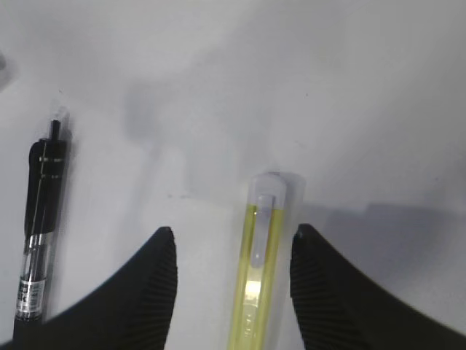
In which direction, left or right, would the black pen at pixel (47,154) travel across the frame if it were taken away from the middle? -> Left.
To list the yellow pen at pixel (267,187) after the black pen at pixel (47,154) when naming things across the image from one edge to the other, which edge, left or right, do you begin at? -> Left.
